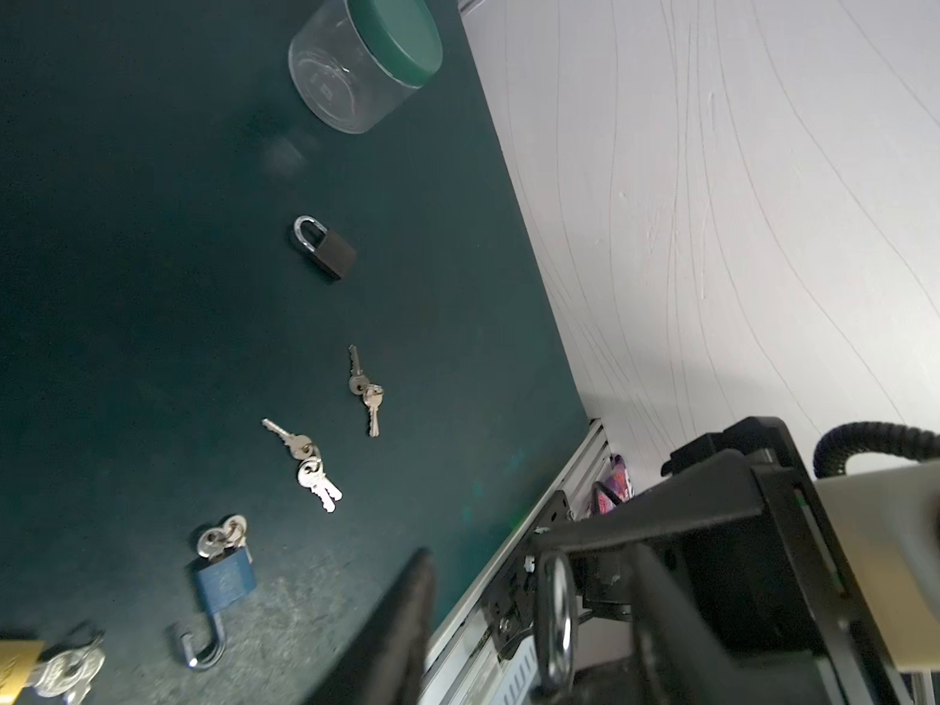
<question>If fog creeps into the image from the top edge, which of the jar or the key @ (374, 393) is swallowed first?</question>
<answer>The jar.</answer>
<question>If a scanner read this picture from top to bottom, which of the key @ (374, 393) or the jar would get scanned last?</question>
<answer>The key.</answer>
